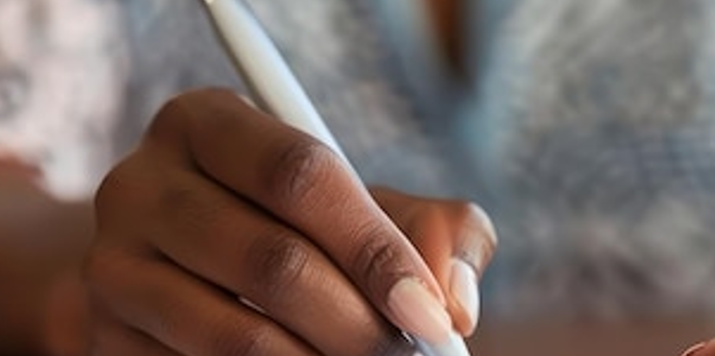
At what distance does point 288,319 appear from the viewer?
1.54 ft

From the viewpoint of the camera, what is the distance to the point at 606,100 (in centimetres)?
97

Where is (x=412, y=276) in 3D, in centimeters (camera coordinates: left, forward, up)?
(-1, 44, -2)

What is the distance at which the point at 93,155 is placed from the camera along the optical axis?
901mm

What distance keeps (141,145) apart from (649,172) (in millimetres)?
478

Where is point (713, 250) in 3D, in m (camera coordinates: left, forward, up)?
(-0.20, 0.96, -0.04)

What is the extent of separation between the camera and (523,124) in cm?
95

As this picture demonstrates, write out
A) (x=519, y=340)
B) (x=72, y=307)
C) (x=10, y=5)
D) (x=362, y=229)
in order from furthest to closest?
(x=10, y=5)
(x=519, y=340)
(x=72, y=307)
(x=362, y=229)

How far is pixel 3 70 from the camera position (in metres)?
0.82

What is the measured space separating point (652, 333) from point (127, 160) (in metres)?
0.28

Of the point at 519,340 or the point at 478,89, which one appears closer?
the point at 519,340

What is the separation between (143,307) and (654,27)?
543mm

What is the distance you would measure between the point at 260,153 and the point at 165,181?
5cm

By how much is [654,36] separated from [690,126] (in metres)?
0.06

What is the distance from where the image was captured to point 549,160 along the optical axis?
95cm

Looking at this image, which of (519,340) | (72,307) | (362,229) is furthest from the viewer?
(519,340)

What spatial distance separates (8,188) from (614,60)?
0.39 metres

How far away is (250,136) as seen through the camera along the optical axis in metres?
0.49

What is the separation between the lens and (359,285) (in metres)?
0.46

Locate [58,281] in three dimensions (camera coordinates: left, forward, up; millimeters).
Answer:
(105, 618, -36)

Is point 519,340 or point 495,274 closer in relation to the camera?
point 519,340

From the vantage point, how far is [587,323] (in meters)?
0.80

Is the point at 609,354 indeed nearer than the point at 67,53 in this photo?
Yes
